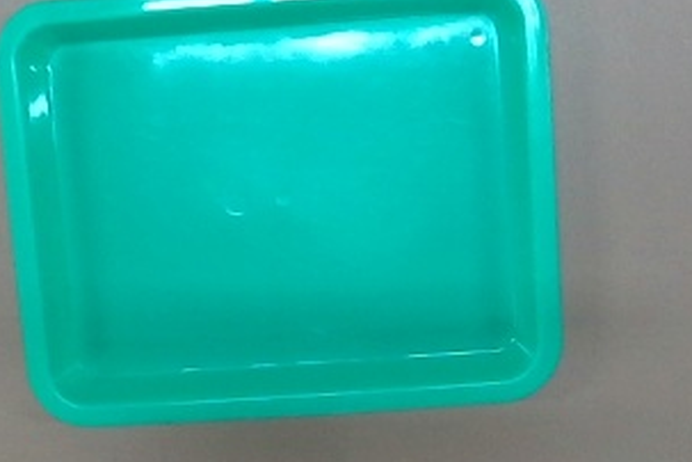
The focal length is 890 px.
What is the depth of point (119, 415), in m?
0.551
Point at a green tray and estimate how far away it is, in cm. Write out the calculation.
Position in the image: (284, 186)
Opposite edges: (11, 220), (553, 179)
Apparent size = √((553 − 11)² + (220 − 179)²) = 544 px
Real size ≈ 32.9 cm
Distance from the camera = focal length × real size / apparent size = 890 × 32.9 / 544 = 53.8 cm
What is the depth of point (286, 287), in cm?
57.3
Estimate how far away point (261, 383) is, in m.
0.566
